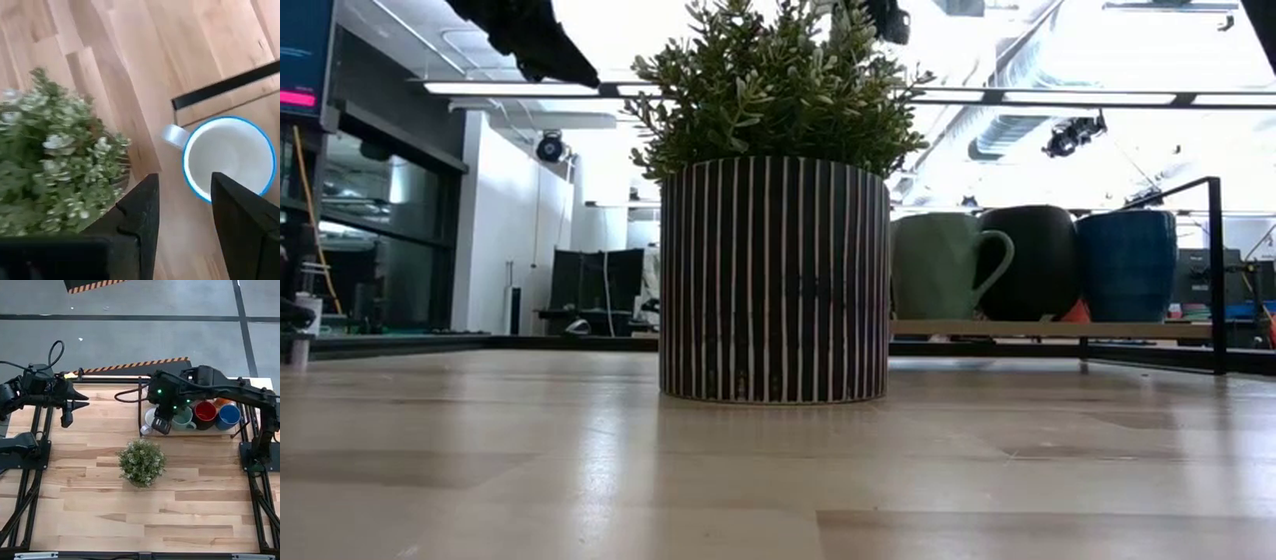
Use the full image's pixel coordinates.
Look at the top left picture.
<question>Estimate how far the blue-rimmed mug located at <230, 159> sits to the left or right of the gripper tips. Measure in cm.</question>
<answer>right by 5.5</answer>
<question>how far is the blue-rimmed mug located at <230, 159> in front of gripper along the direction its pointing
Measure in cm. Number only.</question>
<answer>13.1</answer>
